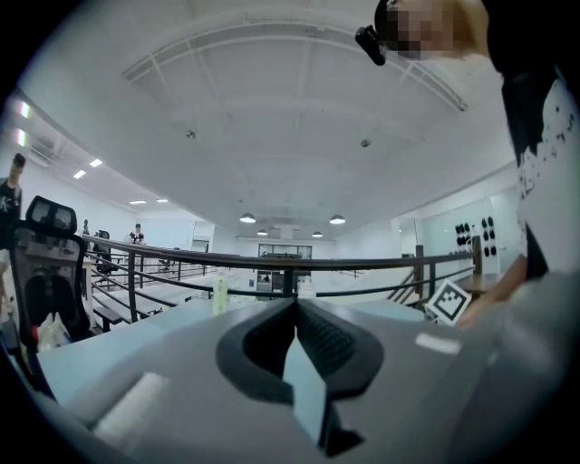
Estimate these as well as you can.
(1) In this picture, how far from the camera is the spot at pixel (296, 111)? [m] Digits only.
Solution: 2.079
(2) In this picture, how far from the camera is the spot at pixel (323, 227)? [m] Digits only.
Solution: 7.314
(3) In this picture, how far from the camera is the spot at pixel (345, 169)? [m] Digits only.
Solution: 3.607
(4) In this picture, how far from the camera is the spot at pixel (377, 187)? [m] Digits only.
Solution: 3.963
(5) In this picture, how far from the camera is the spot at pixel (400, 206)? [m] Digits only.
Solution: 3.218
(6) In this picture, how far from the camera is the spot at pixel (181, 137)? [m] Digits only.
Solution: 2.256
